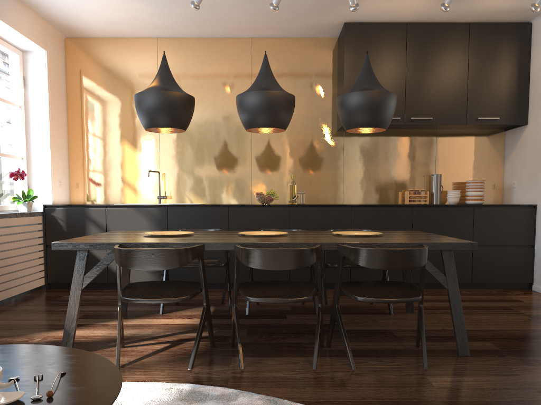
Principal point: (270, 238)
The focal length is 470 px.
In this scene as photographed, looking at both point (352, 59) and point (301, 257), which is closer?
point (301, 257)

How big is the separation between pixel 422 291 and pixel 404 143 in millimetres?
3086

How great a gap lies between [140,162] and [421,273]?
3.78 metres

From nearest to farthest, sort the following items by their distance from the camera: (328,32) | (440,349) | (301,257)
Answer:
(301,257) < (440,349) < (328,32)

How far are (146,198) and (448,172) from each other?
355cm

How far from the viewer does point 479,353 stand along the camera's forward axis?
283 cm

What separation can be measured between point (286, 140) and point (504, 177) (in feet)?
8.47

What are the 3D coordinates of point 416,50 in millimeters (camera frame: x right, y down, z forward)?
(1522, -1955, 4885)

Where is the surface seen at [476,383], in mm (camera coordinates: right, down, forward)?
(1041, 738, 2364)

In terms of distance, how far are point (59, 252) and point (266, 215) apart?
7.10ft

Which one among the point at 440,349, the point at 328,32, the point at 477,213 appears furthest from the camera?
the point at 328,32

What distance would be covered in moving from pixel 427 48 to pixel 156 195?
3377 mm

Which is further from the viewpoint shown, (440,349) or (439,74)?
(439,74)

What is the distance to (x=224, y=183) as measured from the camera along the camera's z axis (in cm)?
546

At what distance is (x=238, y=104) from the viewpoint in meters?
3.17

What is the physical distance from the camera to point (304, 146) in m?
5.43

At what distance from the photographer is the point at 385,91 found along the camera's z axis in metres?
3.05

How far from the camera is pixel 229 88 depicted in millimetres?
5381

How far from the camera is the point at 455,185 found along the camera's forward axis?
5.47 meters

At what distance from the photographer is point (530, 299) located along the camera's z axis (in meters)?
4.37

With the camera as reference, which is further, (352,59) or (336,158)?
(336,158)

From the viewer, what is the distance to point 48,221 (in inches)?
189

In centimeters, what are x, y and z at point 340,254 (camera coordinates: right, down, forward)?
(40, 10, 270)
